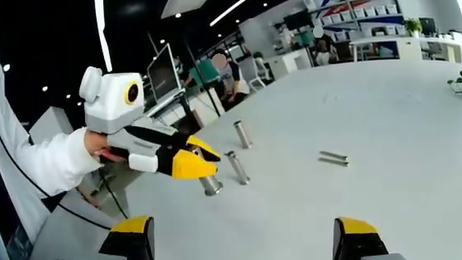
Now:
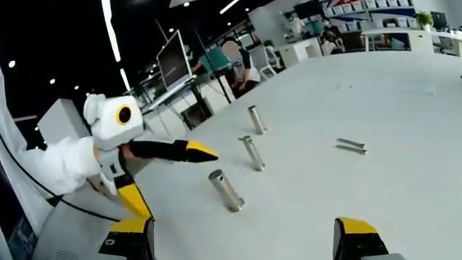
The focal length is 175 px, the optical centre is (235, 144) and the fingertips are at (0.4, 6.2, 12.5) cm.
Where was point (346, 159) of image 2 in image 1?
[330, 171]
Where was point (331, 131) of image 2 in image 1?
[315, 144]
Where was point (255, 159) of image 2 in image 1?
[239, 174]
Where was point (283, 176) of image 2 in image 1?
[267, 190]
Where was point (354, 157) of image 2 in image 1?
[337, 169]
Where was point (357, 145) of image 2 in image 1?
[339, 157]
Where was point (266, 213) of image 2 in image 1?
[252, 226]
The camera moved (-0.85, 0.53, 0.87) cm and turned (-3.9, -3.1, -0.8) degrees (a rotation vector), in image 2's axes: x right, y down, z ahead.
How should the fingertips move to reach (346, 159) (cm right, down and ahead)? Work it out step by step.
In image 1: (330, 171)
Lens distortion: too large to triangulate
Depth: about 21.5 cm
Right of the camera: about 16.1 cm
Down from the camera: about 2.2 cm
Offset = (right, down, depth) - fingertips = (16.1, 2.2, 21.5) - (0.4, 6.2, 12.5) = (15.7, -4.0, 9.0) cm
Is that point where the fingertips would close? no
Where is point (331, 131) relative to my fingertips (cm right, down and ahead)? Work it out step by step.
In image 1: (315, 144)
Lens distortion: too large to triangulate
Depth: about 28.3 cm
Right of the camera: about 17.5 cm
Down from the camera: about -2.3 cm
Offset = (right, down, depth) - fingertips = (17.5, -2.3, 28.3) - (0.4, 6.2, 12.5) = (17.1, -8.5, 15.8) cm
Is that point where the fingertips would close? no
